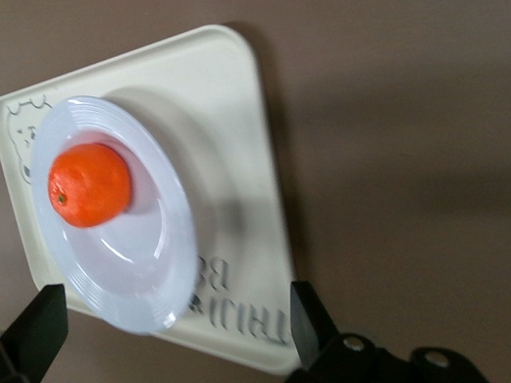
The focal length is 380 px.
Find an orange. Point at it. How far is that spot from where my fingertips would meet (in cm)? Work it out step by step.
Where the fingertips would meet: pixel (179, 287), depth ≈ 16.4 cm
Orange: pixel (89, 184), depth ≈ 30.7 cm
Ahead = object depth - fingertip depth = 30.7 - 16.4 = 14.3 cm
Right of the fingertips ≈ -8.2 cm
Down from the fingertips ≈ -3.1 cm
Total distance = √(ahead² + right² + down²) = √(14.3² + (-8.2)² + (-3.1)²) = 16.8 cm
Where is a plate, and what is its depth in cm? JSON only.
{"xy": [130, 265], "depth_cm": 38.3}
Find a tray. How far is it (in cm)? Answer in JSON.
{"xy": [189, 85], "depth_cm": 28.9}
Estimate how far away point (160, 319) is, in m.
0.343
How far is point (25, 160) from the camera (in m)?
0.461
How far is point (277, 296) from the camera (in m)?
0.285
